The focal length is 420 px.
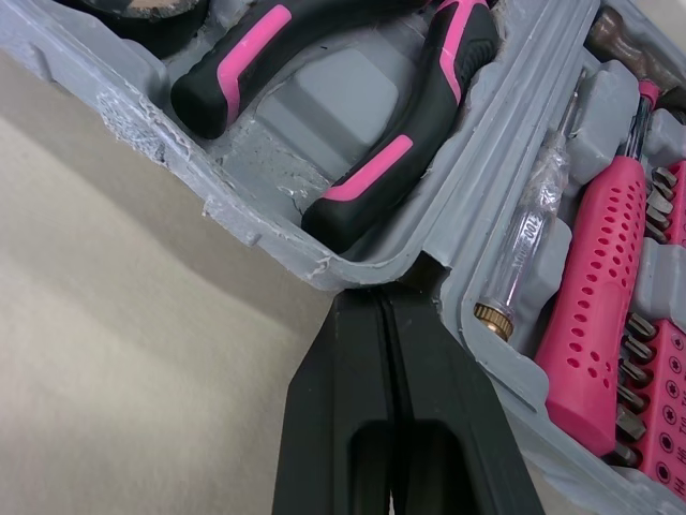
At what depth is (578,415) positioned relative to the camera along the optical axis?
0.312 ft

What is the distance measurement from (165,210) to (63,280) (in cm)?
2.4

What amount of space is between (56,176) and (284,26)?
0.059m

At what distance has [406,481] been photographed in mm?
62

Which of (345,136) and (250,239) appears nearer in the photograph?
(250,239)

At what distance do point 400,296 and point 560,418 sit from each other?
5.2cm

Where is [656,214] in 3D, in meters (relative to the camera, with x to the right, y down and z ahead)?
(0.111, -0.014, 0.143)

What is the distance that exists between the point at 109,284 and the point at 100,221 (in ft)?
0.045

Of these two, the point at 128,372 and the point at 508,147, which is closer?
the point at 128,372

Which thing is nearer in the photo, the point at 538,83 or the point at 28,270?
the point at 28,270

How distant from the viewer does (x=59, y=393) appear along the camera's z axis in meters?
0.077

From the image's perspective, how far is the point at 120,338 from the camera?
8.3cm

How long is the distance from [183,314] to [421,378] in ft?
0.173

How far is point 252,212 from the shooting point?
0.248ft

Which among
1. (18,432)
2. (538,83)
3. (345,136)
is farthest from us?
(538,83)

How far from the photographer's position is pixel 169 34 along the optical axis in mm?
93

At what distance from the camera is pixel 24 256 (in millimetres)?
80

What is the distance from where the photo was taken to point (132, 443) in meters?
0.079

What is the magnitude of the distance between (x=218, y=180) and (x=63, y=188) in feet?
0.122

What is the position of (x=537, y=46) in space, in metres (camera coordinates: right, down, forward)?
(0.067, -0.071, 0.140)

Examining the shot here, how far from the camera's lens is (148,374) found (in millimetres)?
83

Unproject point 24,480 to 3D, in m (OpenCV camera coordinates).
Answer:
(-0.054, 0.038, 0.071)

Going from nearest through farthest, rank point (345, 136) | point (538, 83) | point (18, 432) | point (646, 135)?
point (18, 432) < point (345, 136) < point (538, 83) < point (646, 135)
